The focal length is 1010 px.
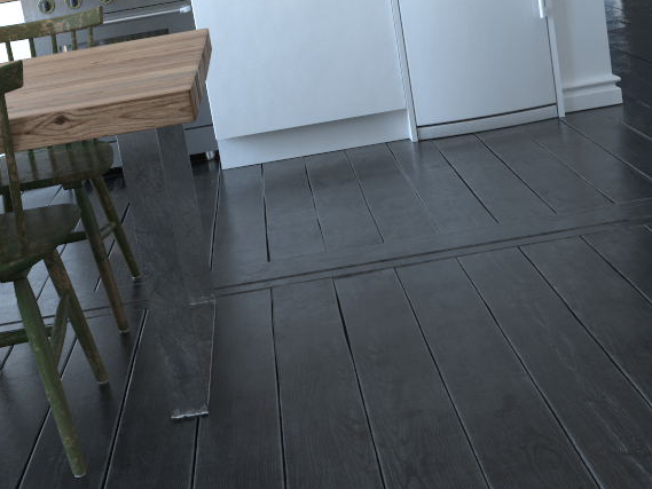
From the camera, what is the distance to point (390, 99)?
4052mm

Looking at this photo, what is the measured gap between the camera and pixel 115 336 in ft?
8.79

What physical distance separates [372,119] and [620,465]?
2.49m

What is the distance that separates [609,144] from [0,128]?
2435 mm

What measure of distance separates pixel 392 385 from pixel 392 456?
10.9 inches

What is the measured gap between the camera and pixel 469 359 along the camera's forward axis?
7.47 feet

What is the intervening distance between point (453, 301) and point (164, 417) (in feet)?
2.55

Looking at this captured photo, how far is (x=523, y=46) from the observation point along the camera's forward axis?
400cm

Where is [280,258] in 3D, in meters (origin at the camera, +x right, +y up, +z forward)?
(-0.14, -0.04, 3.05)

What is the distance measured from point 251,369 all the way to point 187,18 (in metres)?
2.10

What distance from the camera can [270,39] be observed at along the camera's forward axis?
3935 mm

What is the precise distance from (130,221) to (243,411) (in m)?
1.61

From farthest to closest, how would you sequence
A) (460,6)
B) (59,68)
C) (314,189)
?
(460,6) > (314,189) > (59,68)

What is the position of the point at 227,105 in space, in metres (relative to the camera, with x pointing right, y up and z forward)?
(-0.39, 0.55, 4.01)

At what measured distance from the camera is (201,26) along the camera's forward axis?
390 centimetres

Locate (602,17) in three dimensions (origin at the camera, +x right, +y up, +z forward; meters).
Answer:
(1.12, 0.92, 4.08)

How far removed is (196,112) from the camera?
6.24 ft

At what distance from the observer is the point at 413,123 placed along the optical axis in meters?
4.08

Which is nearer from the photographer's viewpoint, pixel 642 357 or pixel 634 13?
pixel 642 357

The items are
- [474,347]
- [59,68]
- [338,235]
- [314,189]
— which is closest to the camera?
[474,347]

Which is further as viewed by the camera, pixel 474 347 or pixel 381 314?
pixel 381 314

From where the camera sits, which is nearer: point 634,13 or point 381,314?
point 381,314

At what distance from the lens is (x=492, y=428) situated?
200 centimetres
